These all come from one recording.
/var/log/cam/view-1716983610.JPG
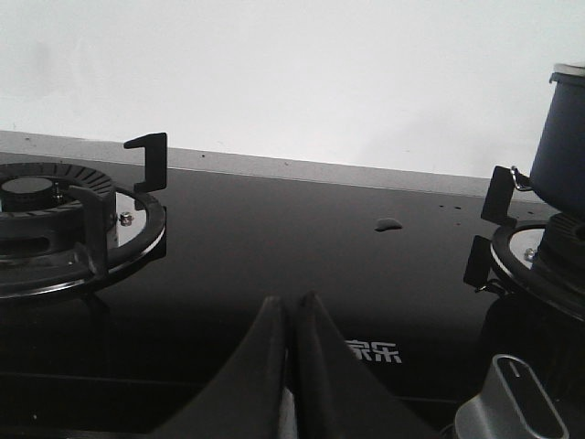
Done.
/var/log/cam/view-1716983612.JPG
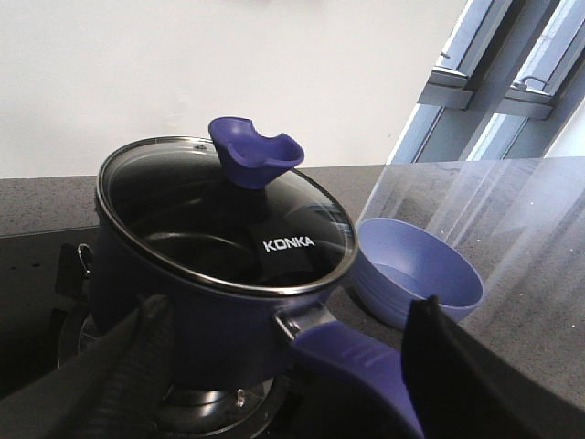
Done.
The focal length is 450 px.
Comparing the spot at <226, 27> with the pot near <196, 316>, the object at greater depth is the spot at <226, 27>.
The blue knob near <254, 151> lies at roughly 27.6 cm from the camera.
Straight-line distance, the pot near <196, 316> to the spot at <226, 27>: 38.6 cm.
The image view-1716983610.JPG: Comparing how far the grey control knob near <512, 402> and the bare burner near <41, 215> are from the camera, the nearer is the grey control knob.
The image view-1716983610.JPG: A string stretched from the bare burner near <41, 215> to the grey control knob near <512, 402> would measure 26.5 cm.
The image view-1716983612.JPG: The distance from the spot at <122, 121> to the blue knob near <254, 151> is 28.5 cm.
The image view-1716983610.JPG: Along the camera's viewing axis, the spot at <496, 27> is 52.5 cm out.
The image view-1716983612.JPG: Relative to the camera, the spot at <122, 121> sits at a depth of 50.2 cm.
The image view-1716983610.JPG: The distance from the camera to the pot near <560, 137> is 29.6 cm.
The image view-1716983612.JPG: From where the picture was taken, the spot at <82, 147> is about 49.1 cm away.
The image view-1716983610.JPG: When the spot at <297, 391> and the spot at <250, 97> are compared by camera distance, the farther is the spot at <250, 97>.
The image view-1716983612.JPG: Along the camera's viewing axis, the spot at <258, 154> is 27.5 cm out.
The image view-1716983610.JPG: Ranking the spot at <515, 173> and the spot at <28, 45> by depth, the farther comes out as the spot at <28, 45>.
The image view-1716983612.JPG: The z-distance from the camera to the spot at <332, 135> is 75.7 cm.
